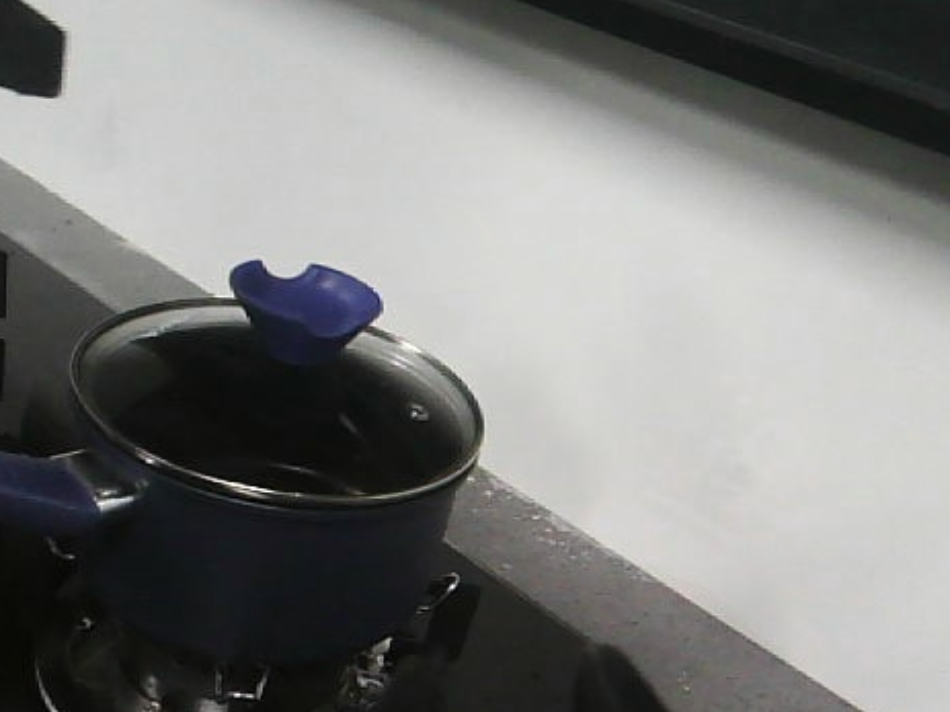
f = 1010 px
1. Set the gripper width for the blue knob: how wide is it?
A) 0.05m
B) 0.21m
C) 0.10m
A
2. Depth reading at the pot?
A) 0.72m
B) 0.09m
C) 0.18m
D) 0.36m
D
3. Checking: how far is the blue knob from my camera right now?
A) 0.40m
B) 0.20m
C) 1.47m
D) 0.76m
A
